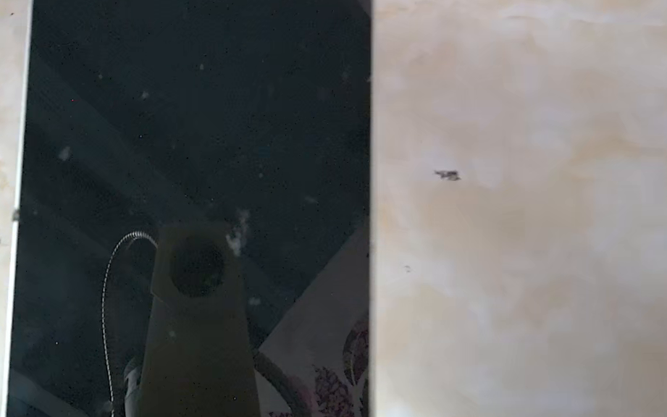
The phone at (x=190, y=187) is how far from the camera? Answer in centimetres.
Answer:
8.7
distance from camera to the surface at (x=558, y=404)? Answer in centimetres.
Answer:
26.2
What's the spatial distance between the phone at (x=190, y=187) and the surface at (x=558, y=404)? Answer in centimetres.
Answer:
23.1
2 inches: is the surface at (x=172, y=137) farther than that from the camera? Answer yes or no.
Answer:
Yes
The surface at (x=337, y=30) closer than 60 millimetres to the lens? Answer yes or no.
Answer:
No
